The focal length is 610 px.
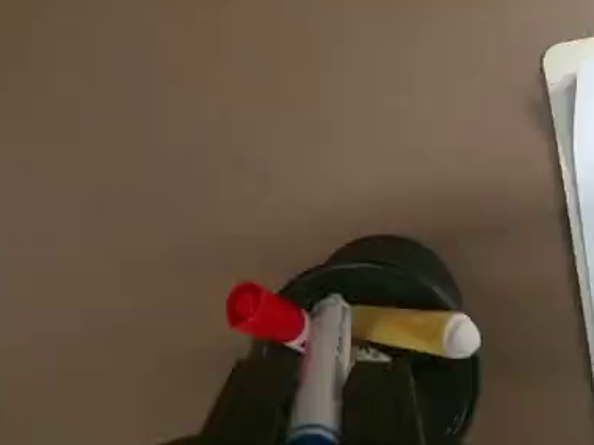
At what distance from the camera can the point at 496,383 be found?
1.039ft

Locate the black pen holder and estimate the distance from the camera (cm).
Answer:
[398,273], 22.9 cm

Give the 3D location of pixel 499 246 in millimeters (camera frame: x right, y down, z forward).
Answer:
(106, 13, 309)

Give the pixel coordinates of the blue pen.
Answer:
(315, 392)

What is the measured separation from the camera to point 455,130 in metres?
0.31

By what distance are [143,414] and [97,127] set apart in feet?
0.55

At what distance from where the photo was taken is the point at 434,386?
0.24 metres

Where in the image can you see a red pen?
(267, 312)

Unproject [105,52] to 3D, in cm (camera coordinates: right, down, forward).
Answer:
(-10.5, -9.5, 34.6)

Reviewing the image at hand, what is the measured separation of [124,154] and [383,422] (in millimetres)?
269

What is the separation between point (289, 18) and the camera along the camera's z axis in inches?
12.63

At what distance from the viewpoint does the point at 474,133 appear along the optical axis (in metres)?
0.30

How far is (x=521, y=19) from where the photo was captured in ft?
0.96

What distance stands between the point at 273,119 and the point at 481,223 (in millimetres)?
124

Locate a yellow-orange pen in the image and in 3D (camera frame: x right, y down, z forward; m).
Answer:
[414, 332], at (0.042, 0.039, 0.212)

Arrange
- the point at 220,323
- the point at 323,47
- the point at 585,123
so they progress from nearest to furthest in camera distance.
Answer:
the point at 585,123, the point at 323,47, the point at 220,323

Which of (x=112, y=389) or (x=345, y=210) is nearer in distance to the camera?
(x=345, y=210)

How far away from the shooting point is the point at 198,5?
13.05 inches

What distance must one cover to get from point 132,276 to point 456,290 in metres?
0.18

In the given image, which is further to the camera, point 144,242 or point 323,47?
point 144,242

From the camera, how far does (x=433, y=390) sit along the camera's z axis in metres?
0.24
